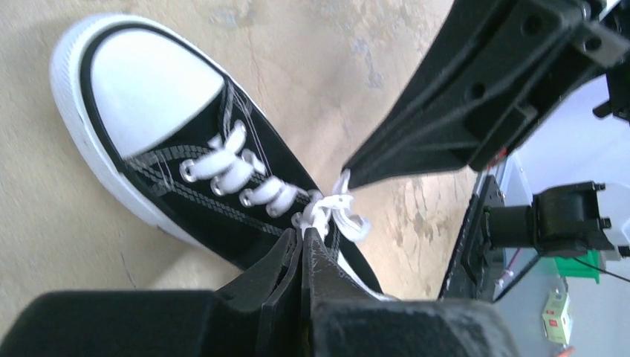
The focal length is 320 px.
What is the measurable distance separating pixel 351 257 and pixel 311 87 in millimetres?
143

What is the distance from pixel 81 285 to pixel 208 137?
0.288 ft

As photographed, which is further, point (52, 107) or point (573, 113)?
point (573, 113)

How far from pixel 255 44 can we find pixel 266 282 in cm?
19.8

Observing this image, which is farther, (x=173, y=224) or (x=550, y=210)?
(x=550, y=210)

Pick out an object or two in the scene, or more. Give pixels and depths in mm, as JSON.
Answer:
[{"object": "tongue", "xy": [256, 165], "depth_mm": 170}]

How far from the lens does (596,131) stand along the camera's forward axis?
0.593 meters

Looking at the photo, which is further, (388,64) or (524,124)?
(388,64)

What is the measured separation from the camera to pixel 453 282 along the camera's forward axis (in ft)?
1.318

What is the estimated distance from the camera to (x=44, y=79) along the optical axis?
143 mm

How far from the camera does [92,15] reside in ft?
0.524

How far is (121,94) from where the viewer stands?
0.427ft

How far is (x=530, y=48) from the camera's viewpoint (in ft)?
0.433

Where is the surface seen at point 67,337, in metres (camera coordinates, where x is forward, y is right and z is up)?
(0.030, -0.024, -0.015)

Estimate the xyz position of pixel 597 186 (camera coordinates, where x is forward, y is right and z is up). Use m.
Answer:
(0.381, 0.335, -0.006)

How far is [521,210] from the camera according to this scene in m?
0.446

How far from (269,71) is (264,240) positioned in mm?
130

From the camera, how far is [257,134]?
18.7cm
